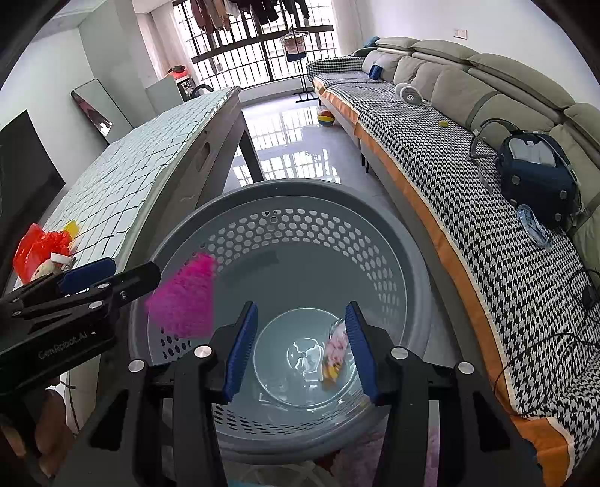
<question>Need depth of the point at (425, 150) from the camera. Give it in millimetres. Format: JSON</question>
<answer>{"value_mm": 683}</answer>
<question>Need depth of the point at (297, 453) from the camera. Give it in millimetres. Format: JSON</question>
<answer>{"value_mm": 92}</answer>
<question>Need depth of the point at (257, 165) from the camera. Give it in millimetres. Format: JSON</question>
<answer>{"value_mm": 1008}</answer>
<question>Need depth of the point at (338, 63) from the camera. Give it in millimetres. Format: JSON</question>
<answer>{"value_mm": 1886}</answer>
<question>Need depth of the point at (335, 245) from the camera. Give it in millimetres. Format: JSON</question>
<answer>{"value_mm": 274}</answer>
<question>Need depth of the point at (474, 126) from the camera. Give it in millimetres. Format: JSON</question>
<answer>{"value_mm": 753}</answer>
